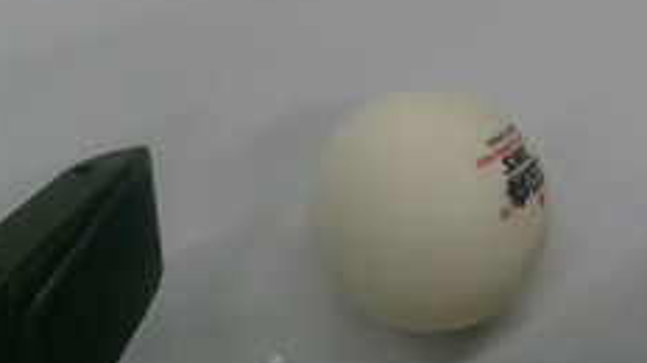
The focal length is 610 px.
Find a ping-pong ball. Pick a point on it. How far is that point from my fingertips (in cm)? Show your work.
Where the fingertips would meet: at (406, 177), depth ≈ 11.4 cm
Ping-pong ball: at (430, 216), depth ≈ 8.6 cm
Forward = object depth - fingertip depth = 8.6 - 11.4 = -2.8 cm
Right of the fingertips ≈ 0.1 cm
Down from the fingertips ≈ 0.4 cm
Total distance = √(forward² + right² + down²) = √((-2.8)² + 0.1² + 0.4²) = 2.8 cm
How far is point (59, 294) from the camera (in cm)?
6.7
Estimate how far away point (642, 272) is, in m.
0.122
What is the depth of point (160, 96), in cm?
13.3
